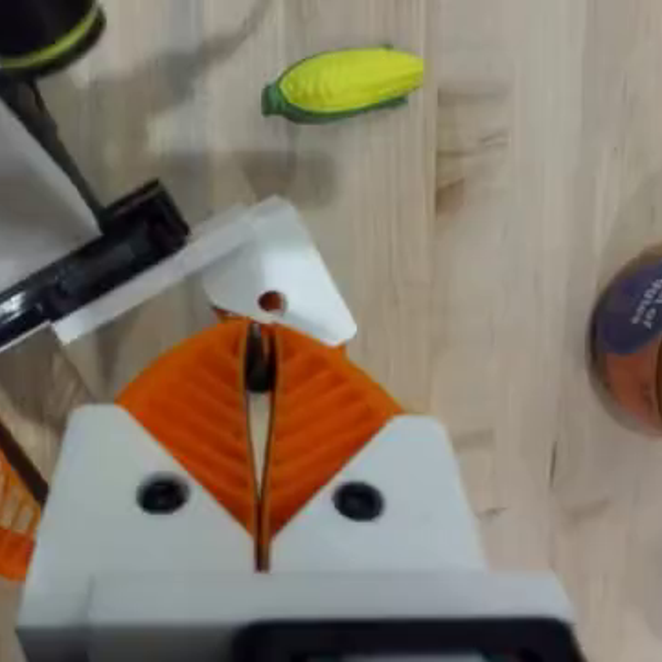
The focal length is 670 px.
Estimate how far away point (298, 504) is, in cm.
14.3
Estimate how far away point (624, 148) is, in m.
0.424
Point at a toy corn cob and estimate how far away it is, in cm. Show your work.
Position in the image: (348, 81)
Edges: (262, 102), (423, 64)
Apparent size = sqrt((423 - 262)^2 + (102 - 64)^2) = 165 px
Physical size: about 9.2 cm
Distance = focal length * physical size / apparent size = 670 * 9.2 / 165 = 37.4 cm
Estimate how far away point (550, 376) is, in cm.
45.3
